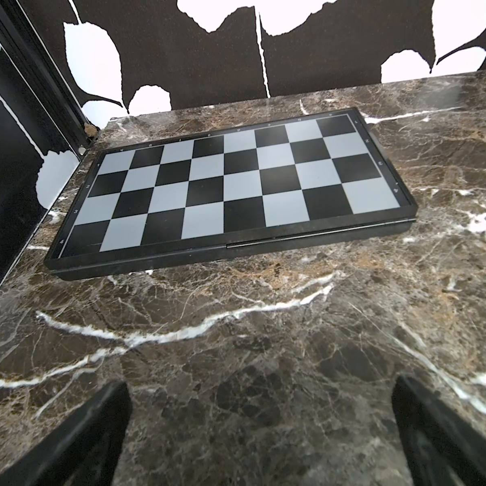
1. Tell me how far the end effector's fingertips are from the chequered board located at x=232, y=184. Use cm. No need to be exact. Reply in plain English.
The chequered board located at x=232, y=184 is located 16 centimeters from the end effector's fingertips.
